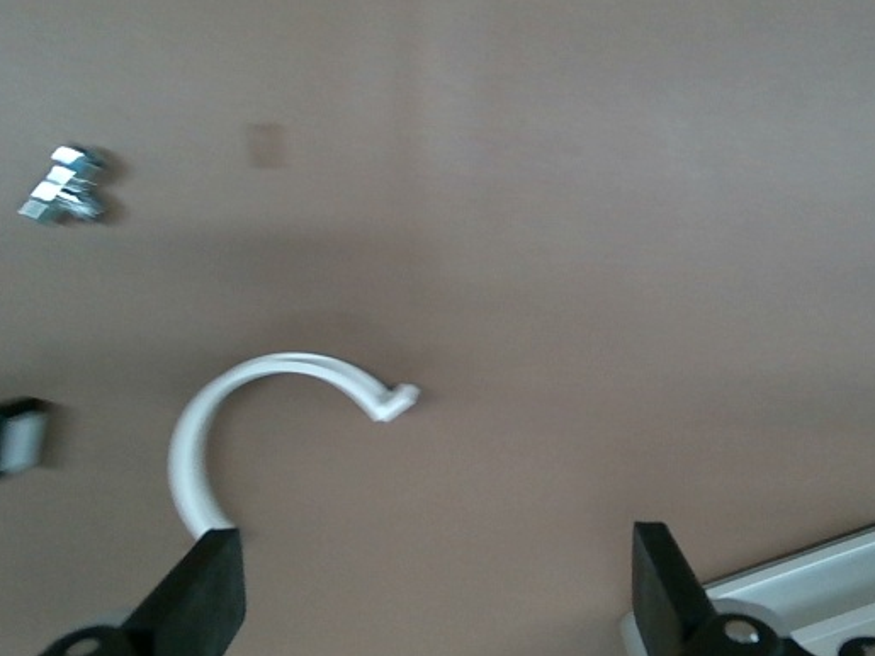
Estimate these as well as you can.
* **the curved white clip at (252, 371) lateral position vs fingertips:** 14.9 centimetres left
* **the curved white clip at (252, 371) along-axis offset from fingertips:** 28.7 centimetres
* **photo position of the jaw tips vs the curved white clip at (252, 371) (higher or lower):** lower
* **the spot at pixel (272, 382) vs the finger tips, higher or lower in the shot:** higher
